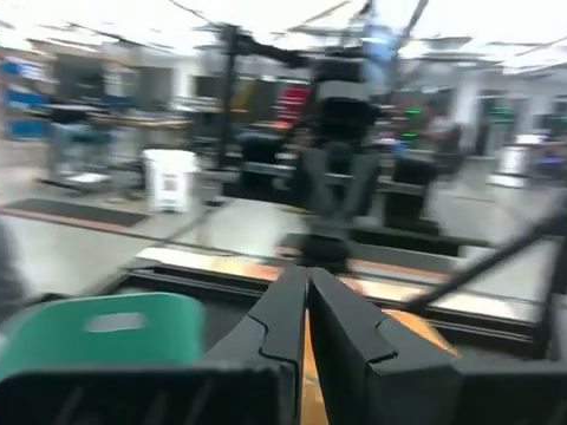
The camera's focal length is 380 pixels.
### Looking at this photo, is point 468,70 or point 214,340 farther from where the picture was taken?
point 468,70

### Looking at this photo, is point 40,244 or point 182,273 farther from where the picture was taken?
point 40,244

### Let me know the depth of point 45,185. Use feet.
14.0

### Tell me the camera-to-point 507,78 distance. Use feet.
14.3

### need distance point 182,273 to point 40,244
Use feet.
8.7

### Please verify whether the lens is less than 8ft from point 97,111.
nope

